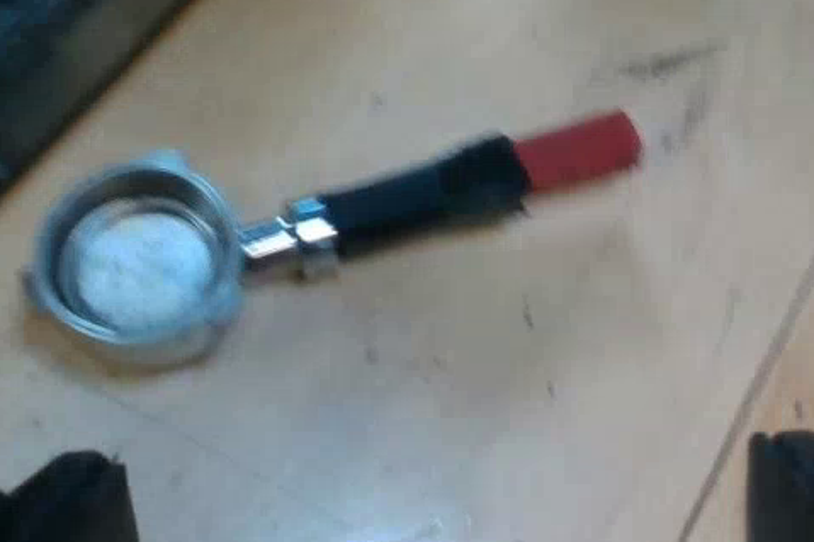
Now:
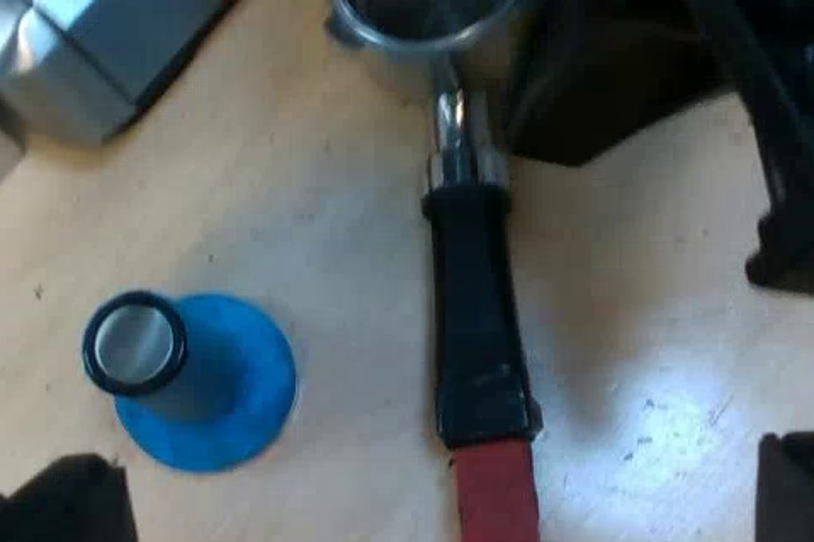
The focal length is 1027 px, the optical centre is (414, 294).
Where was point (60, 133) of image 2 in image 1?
out of view
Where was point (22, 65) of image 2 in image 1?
out of view
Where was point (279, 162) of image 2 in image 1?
out of view
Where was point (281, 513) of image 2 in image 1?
out of view
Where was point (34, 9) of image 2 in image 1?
out of view
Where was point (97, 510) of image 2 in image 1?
on the gripper
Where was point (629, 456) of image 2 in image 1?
out of view
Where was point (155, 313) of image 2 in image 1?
out of view
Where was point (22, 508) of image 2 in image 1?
on the gripper
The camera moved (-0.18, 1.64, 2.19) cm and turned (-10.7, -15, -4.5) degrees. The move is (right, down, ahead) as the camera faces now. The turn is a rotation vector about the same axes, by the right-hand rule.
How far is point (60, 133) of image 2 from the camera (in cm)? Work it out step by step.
In image 1: out of view, so can't triangulate
Estimated depth: about 29.6 cm
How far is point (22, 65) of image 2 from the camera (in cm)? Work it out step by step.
In image 1: out of view, so can't triangulate
Estimated depth: about 26.8 cm
